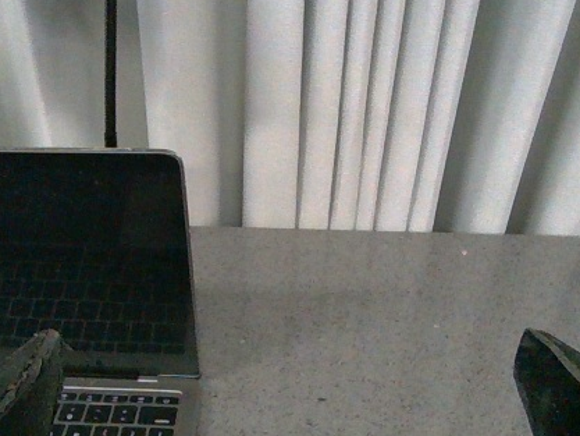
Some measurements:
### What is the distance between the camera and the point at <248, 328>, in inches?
Close to 18.8 inches.

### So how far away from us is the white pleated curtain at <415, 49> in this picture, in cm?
51.8 centimetres, roughly.

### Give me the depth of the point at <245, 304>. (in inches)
Looks like 19.9 inches.

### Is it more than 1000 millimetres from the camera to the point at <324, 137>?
no

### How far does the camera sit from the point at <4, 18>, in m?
The depth is 0.512 metres.

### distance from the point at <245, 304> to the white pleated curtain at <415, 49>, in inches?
Straight line: 11.0 inches.

